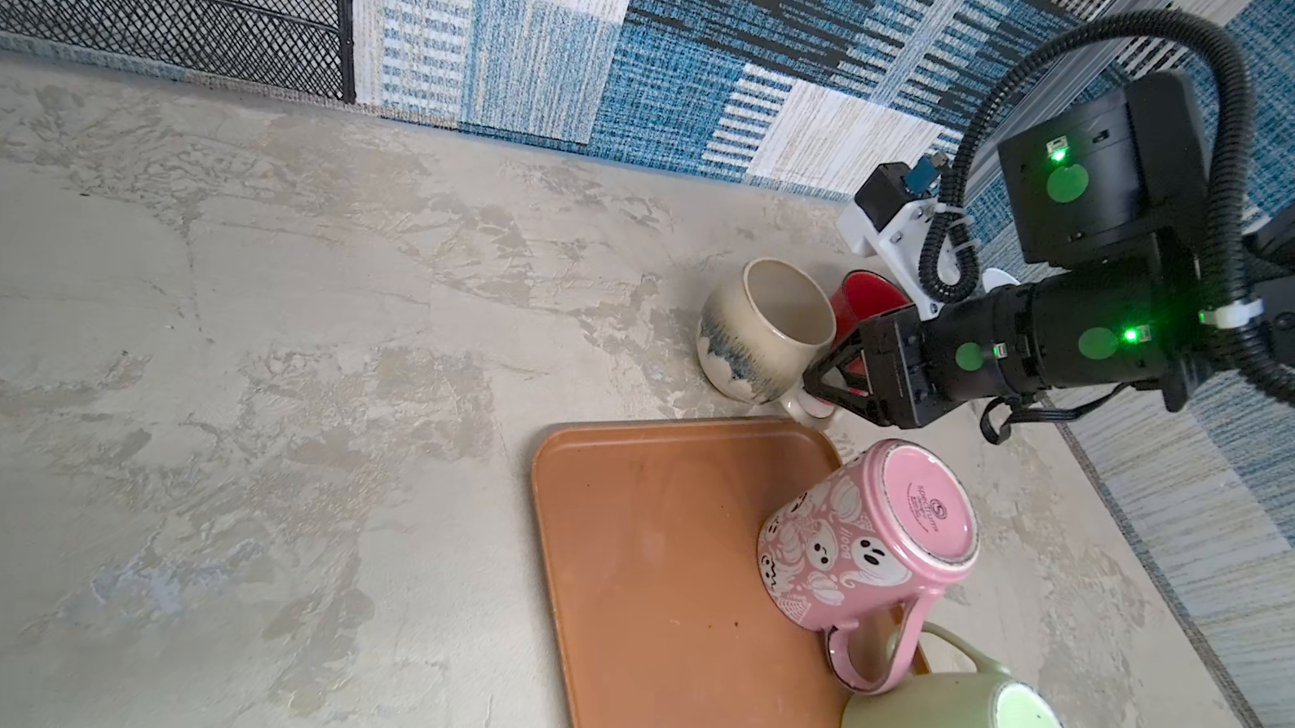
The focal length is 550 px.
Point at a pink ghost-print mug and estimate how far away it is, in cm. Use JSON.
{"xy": [872, 540], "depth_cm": 30.8}
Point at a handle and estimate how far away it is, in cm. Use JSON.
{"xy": [987, 665], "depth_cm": 32.0}
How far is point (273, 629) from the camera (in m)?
0.269
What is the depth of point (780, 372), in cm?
40.8
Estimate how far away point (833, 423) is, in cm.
46.3
